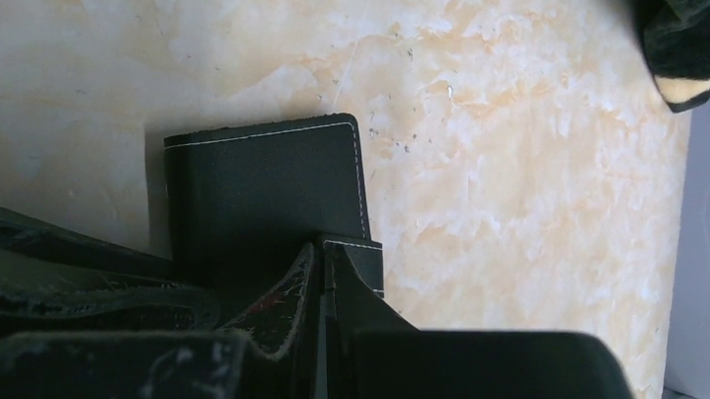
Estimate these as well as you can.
Follow the gripper's pointing line: does it get within 1 cm of the card holder at pixel (262, 190)? Write 1 for yes and 0 for no.
0
What is the remaining forward travel for the fingers to reach the card holder at pixel (262, 190)? Roughly is fine.
The card holder at pixel (262, 190): 1 cm.
